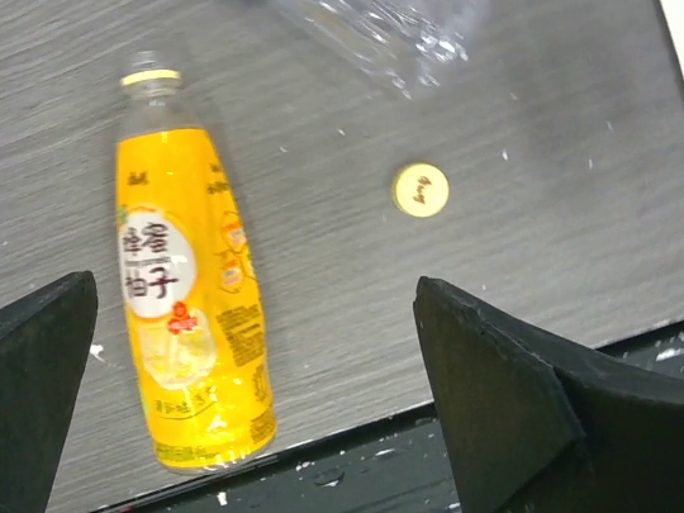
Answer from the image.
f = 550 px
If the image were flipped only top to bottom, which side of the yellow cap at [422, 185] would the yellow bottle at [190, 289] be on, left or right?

left

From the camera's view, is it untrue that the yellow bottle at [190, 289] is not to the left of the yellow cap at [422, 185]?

yes

